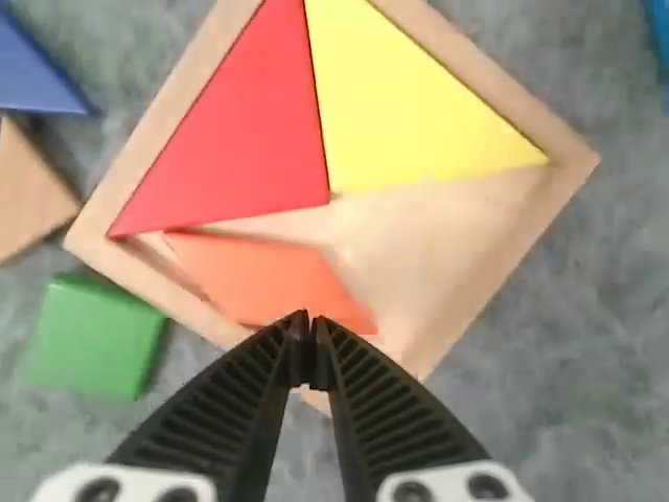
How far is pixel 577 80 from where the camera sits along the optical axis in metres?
0.154

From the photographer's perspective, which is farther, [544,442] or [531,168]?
[544,442]

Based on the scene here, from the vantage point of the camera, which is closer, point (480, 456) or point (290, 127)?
point (480, 456)

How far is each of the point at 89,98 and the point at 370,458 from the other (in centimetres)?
13.2

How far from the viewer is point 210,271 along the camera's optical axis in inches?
5.95

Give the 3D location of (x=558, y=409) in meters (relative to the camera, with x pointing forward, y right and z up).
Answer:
(0.175, 0.079, -0.059)

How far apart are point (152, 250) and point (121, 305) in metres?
0.019

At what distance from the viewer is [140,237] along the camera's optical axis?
15.0 centimetres

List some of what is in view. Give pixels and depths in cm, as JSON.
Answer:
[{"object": "tray", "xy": [570, 168], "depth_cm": 15.1}]

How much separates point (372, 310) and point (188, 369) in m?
0.066

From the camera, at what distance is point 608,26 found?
0.497 feet

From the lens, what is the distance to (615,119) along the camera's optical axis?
0.516 ft

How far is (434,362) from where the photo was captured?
159 millimetres

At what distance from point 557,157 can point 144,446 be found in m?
0.138

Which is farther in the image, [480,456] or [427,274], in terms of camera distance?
[427,274]

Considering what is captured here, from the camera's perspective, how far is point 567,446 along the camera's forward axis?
0.584 feet

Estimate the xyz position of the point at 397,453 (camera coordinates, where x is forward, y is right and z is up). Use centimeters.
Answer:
(8.2, 0.9, -3.5)

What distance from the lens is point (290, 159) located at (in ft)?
0.470
